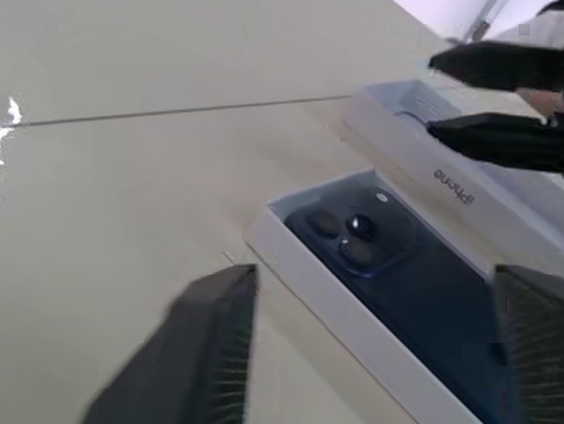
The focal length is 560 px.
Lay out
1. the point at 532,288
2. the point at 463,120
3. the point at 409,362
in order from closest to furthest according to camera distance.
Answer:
1. the point at 532,288
2. the point at 409,362
3. the point at 463,120

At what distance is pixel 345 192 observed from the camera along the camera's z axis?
271 mm

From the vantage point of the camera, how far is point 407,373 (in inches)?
8.10

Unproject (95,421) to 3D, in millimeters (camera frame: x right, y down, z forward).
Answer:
(-22, 24, 66)

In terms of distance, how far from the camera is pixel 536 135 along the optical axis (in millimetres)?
278

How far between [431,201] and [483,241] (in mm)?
42

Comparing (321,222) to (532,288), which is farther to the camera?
(321,222)

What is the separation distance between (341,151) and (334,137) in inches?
0.65

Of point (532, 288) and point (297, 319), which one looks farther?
point (297, 319)

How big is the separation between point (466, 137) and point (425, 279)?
86mm

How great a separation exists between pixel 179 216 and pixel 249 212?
37 millimetres

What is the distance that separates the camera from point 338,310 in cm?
22.1

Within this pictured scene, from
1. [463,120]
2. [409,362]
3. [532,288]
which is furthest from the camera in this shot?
[463,120]

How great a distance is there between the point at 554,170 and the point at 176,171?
194 millimetres

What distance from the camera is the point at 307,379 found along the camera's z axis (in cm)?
20.5

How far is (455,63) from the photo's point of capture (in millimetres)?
324

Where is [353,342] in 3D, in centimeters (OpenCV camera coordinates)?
(2.8, 5.2, 22.0)

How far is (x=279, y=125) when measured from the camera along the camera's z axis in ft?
1.151

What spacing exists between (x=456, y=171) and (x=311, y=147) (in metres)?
0.094

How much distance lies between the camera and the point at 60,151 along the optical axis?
243mm

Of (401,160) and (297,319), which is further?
(401,160)

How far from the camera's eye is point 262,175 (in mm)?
298

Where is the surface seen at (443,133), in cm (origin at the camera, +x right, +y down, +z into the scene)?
(8.4, -4.1, 28.7)
